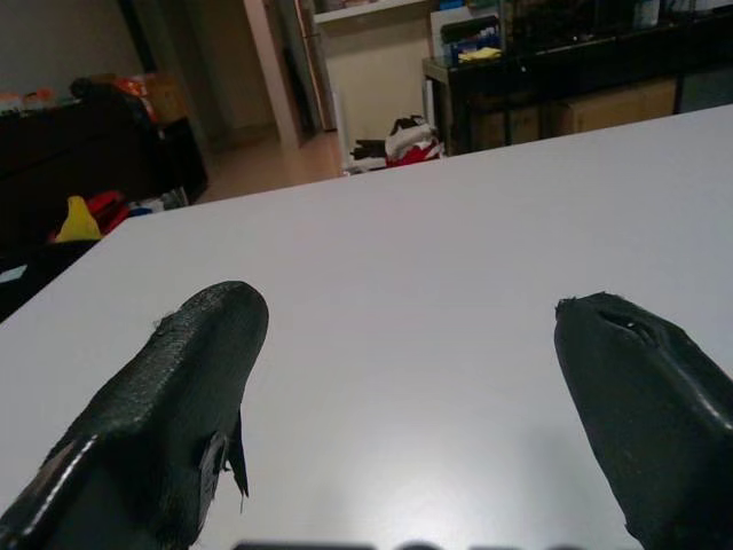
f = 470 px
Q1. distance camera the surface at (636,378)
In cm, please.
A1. 7.3 centimeters

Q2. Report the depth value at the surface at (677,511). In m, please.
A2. 0.064 meters

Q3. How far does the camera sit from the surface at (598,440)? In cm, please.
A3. 8.4 centimeters

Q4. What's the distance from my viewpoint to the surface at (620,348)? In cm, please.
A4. 7.7 centimeters

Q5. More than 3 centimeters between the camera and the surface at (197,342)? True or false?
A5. true

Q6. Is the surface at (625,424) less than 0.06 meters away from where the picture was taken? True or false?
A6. false

